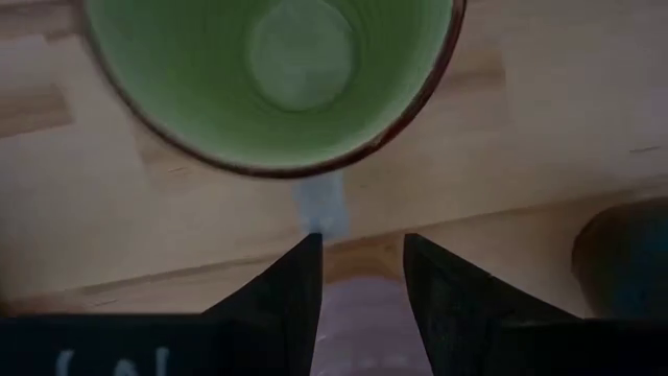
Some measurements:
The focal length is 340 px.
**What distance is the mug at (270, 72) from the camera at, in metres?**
0.174 m.

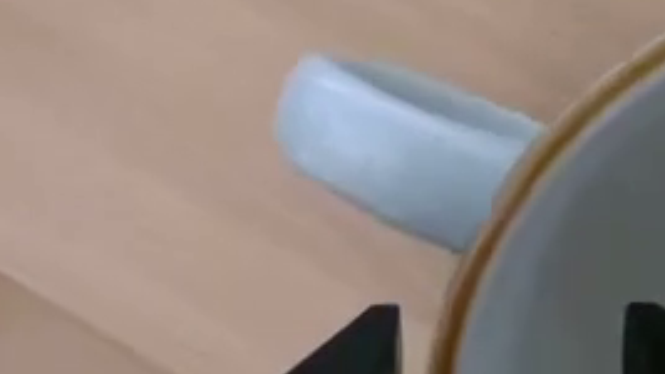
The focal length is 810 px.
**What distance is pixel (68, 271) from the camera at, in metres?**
0.238 m.

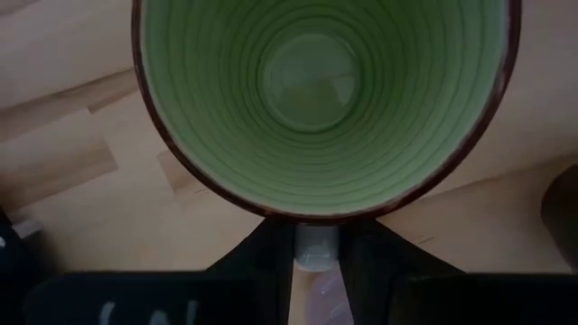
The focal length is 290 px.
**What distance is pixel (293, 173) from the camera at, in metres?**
0.093 m.

